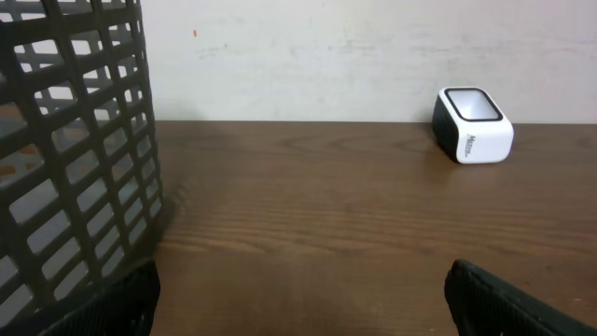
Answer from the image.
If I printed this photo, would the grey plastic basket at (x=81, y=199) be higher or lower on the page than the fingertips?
Higher
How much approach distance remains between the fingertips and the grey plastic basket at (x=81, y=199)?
Approx. 10.4 centimeters
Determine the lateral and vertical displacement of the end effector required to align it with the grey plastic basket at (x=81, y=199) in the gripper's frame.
Left: 15.0 centimeters; down: 3.7 centimeters
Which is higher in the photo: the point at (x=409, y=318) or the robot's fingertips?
The robot's fingertips
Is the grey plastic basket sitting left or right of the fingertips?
Left
